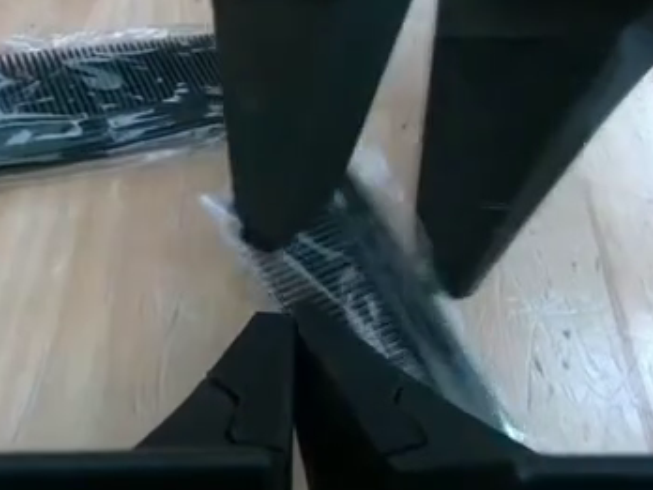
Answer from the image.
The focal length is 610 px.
what depth is the surface at x=494, y=126 at
Give it in inches. Leave out the unit.
4.1
Between the surface at x=216, y=188 and the surface at x=211, y=487, which is at greater depth?
surface at x=216, y=188
Depth reading at the surface at x=535, y=434? Give it in inches. Leave out the unit.
4.0
Does the surface at x=650, y=40 appear deeper in the image than the surface at x=239, y=27?
Yes
The surface at x=513, y=2 closer than 6.9 inches to the lens?
Yes
